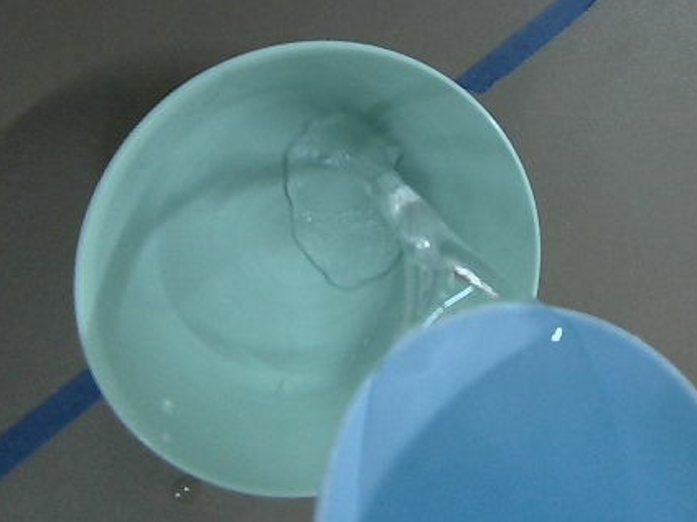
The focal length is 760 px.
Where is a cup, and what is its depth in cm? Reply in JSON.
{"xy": [231, 338], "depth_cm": 23.0}
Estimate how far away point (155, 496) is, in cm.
23.2
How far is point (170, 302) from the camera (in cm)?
22.2
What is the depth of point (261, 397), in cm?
22.6
